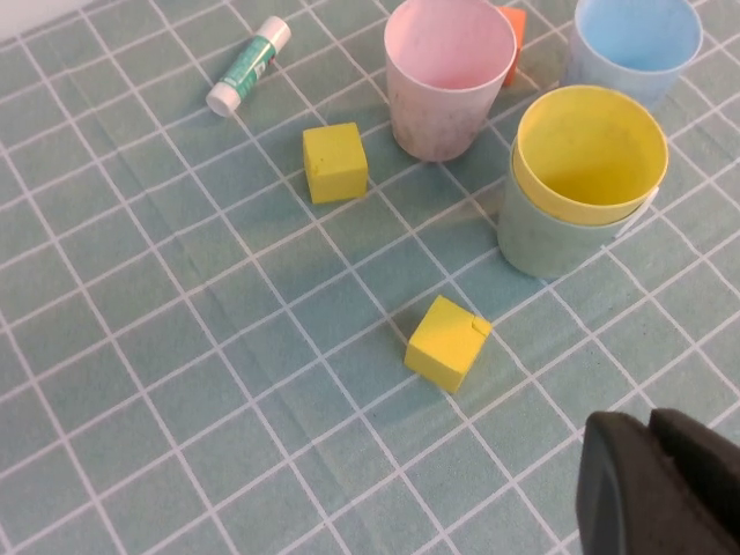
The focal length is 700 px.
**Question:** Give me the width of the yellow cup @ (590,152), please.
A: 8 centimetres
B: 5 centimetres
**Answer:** A

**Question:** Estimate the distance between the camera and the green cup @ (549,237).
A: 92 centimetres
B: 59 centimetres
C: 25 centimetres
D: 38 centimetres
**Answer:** D

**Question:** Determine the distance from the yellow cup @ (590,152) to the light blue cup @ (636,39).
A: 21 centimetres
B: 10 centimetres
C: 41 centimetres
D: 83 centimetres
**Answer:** B

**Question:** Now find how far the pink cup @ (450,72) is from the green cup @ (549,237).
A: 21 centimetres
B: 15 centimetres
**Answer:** B

